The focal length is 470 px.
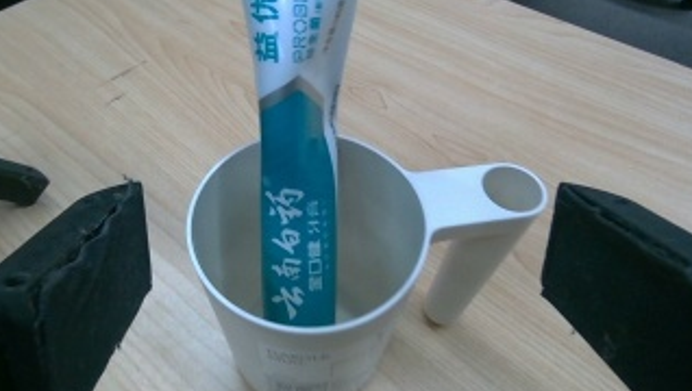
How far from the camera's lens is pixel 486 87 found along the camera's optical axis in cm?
34.6

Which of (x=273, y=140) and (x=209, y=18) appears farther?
(x=209, y=18)

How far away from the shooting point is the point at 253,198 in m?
0.18

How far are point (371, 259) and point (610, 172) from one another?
0.19m

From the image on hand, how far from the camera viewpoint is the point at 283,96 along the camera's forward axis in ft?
0.42

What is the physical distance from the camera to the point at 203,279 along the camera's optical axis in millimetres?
134

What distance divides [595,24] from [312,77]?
169.0 centimetres

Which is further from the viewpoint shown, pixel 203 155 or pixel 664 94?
pixel 664 94

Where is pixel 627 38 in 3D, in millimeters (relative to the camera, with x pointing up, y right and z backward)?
(486, 861, -1498)

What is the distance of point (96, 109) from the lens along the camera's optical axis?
305 mm

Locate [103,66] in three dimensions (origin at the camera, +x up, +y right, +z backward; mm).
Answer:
(96, -180, -332)

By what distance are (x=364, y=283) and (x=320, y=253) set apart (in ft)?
0.18

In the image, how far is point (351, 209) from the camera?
18.9 centimetres

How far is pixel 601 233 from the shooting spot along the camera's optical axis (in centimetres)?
8.4

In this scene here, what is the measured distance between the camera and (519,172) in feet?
0.54

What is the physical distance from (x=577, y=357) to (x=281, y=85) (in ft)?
0.63

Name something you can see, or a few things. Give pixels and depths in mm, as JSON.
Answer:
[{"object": "white cup", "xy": [310, 363], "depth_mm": 149}, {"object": "toothpaste tube", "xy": [297, 142], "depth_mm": 137}]

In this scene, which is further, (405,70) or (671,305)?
(405,70)
